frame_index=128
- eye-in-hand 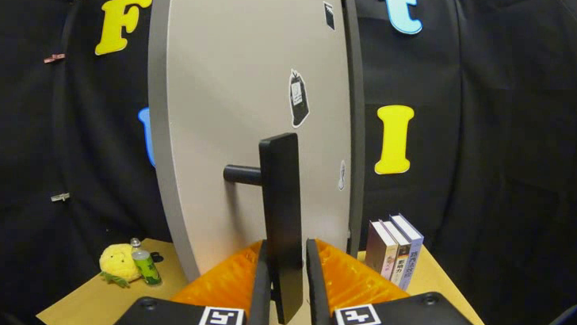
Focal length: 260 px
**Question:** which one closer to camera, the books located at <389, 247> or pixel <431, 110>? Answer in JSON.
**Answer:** {"answer": "books located at <389, 247>"}

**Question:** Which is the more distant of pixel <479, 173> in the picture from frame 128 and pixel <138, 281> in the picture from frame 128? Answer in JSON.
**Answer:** {"answer": "pixel <479, 173> in the picture from frame 128"}

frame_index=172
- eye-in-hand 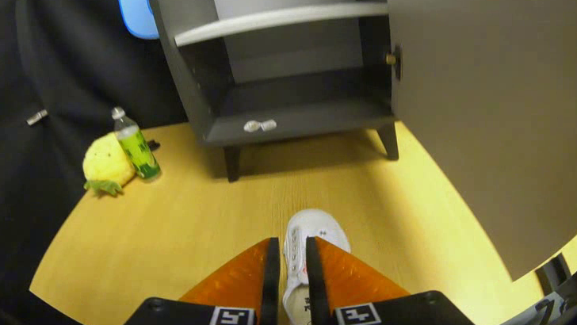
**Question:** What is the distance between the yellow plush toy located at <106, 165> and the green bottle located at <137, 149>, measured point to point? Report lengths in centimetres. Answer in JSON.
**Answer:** {"answer_cm": 10.3}

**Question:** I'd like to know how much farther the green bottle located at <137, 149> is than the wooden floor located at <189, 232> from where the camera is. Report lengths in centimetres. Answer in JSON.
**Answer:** {"answer_cm": 6.5}

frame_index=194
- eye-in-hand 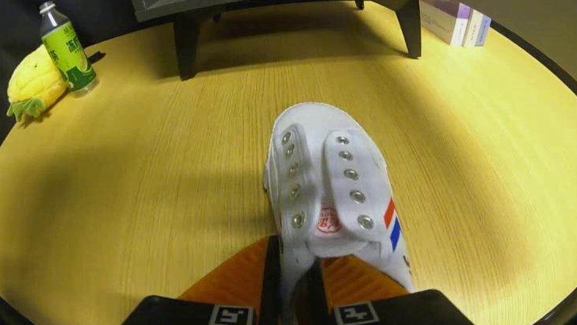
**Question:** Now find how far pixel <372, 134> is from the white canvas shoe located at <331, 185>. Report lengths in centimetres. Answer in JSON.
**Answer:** {"answer_cm": 13.2}

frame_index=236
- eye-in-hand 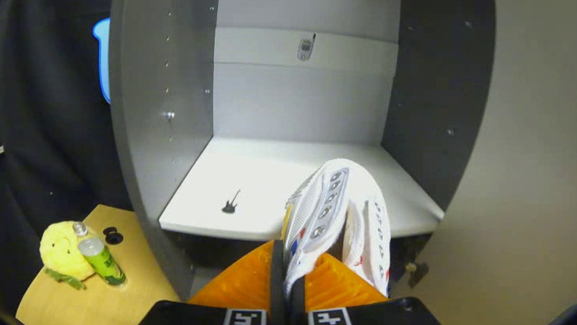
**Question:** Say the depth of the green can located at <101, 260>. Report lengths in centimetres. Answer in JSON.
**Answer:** {"answer_cm": 34.3}

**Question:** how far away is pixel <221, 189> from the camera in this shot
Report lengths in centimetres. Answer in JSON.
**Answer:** {"answer_cm": 31.3}

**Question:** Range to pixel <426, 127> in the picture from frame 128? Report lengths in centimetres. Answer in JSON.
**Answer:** {"answer_cm": 90.0}

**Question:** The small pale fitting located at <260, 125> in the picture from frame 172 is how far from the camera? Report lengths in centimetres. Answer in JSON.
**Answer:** {"answer_cm": 45.5}

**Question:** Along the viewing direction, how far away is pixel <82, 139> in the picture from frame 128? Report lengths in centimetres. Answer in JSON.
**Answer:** {"answer_cm": 80.1}

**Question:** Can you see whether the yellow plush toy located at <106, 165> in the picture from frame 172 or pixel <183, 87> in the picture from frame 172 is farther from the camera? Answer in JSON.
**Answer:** {"answer": "yellow plush toy located at <106, 165> in the picture from frame 172"}

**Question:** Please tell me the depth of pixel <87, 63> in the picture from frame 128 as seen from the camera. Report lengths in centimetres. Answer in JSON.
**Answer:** {"answer_cm": 74.6}

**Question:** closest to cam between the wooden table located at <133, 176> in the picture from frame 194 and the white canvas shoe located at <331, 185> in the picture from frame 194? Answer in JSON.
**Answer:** {"answer": "white canvas shoe"}

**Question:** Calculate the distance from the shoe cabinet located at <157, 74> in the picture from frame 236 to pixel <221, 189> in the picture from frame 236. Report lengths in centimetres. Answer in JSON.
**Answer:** {"answer_cm": 17.1}

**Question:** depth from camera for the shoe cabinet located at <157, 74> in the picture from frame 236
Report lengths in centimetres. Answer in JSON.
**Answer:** {"answer_cm": 22.4}

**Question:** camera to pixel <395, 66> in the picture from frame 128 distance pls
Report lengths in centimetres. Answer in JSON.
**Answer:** {"answer_cm": 84.7}

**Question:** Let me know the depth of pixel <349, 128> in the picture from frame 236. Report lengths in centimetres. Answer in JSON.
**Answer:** {"answer_cm": 51.5}

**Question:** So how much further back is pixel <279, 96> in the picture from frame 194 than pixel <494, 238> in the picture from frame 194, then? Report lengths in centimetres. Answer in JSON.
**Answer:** {"answer_cm": 11.4}

